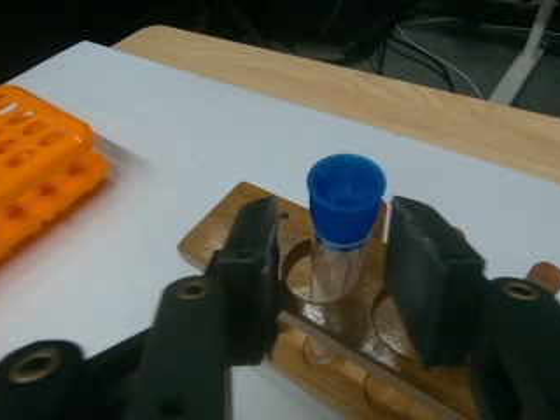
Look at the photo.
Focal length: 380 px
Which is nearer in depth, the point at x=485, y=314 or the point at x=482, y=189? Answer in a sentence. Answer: The point at x=485, y=314 and the point at x=482, y=189 differ in depth, and the closer of them is the point at x=485, y=314.
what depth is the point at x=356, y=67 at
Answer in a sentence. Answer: The camera sees the point at x=356, y=67 at a depth of 1524 mm.
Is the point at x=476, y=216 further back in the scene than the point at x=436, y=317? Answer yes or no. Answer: Yes
